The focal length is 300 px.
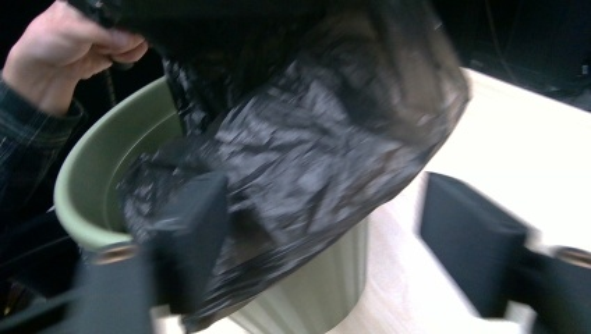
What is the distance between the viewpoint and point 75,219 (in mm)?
157

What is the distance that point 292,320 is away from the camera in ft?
0.735

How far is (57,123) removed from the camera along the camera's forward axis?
0.976ft

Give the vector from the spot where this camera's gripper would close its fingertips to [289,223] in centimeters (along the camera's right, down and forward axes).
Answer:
(-1.1, 1.7, 1.6)

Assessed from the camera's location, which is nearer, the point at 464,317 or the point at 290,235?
the point at 290,235

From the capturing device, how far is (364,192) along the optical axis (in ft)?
0.421

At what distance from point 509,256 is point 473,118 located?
17.09 inches

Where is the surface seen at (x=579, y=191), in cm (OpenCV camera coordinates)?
(30.0, 2.6, 31.8)

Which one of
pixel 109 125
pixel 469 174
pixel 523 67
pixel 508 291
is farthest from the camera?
pixel 523 67

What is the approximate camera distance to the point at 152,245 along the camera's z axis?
0.215 feet

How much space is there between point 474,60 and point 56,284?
1.833 m

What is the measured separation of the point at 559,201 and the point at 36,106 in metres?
0.526

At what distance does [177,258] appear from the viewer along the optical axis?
0.066 meters

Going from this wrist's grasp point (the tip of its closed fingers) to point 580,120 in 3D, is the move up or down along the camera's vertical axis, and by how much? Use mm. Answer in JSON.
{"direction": "up", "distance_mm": 67}

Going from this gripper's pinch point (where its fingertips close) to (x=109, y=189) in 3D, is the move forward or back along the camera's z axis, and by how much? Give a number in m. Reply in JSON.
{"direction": "forward", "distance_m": 0.114}

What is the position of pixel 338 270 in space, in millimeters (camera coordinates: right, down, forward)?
(31, 75, 217)

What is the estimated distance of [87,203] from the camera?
7.81 inches

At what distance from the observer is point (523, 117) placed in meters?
0.413

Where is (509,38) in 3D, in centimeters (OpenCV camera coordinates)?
(98.6, -59.2, 138.2)

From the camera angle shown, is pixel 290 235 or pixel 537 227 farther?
pixel 537 227

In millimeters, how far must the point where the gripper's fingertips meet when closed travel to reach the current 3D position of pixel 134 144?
212

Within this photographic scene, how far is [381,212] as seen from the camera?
1.159 ft

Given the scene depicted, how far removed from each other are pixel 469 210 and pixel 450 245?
13 millimetres

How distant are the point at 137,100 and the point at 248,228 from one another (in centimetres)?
21.0

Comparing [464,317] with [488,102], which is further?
[488,102]

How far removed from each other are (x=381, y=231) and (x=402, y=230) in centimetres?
2.2

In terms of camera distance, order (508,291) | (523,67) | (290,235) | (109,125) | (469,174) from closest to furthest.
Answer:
1. (508,291)
2. (290,235)
3. (109,125)
4. (469,174)
5. (523,67)
